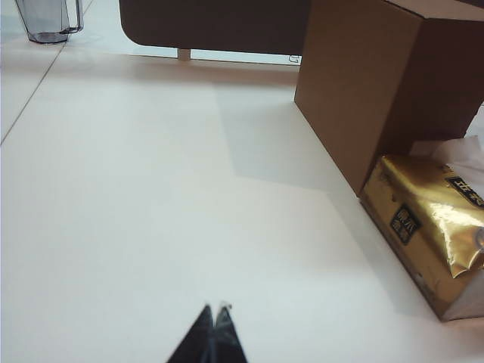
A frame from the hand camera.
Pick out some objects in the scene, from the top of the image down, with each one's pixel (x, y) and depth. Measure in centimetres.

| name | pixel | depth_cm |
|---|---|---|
| clear plastic pitcher | [45, 21] | 57.3 |
| brown cardboard box | [377, 78] | 31.3 |
| gold tissue pack | [429, 216] | 26.1 |

